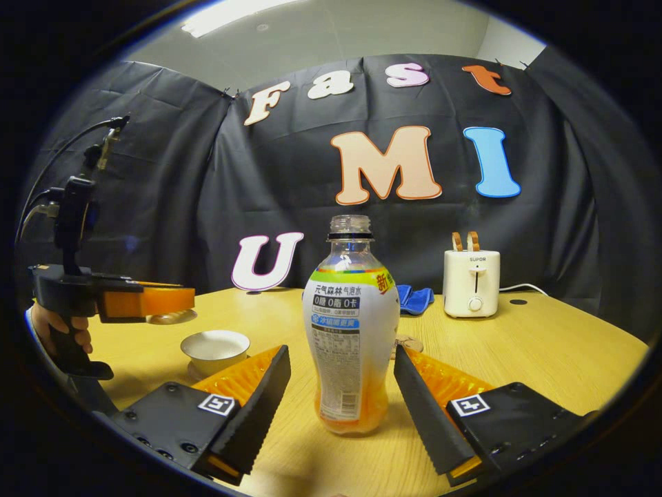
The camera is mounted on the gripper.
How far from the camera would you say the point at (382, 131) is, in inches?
~28.8 in
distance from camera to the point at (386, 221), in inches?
~29.5 in
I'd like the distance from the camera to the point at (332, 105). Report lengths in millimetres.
~792 mm
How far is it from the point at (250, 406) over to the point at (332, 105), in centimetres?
~107.5 cm
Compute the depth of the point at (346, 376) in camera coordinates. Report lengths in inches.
~4.9 in
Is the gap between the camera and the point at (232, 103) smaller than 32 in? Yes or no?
no
